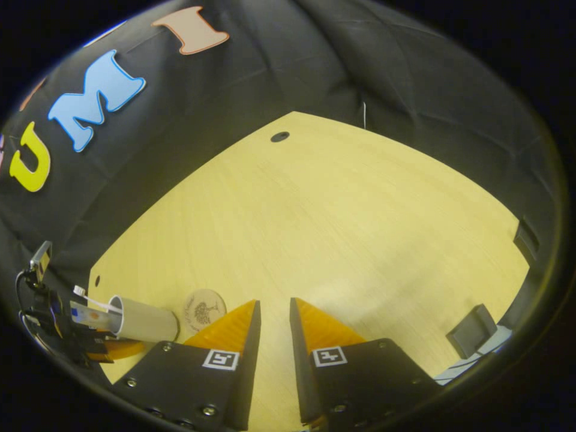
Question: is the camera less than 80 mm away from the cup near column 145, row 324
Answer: Nope.

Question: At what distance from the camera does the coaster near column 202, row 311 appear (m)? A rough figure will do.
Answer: 0.21 m.

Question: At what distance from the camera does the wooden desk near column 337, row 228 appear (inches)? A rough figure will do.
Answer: 9 in.

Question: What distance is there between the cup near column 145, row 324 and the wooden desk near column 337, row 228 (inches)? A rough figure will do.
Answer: 11 in.

